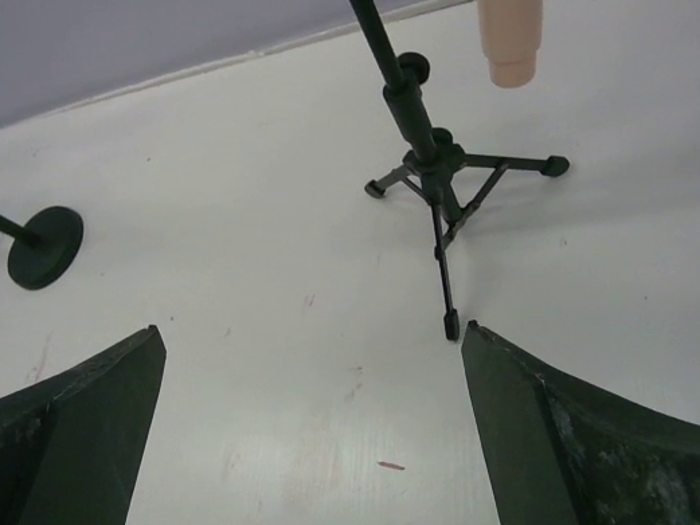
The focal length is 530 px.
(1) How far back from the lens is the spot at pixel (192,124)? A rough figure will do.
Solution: Roughly 0.63 m.
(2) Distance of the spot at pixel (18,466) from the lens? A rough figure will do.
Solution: Roughly 0.08 m.
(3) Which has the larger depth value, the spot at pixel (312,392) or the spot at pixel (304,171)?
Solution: The spot at pixel (304,171).
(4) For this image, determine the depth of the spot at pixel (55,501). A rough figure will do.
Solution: Roughly 0.09 m.
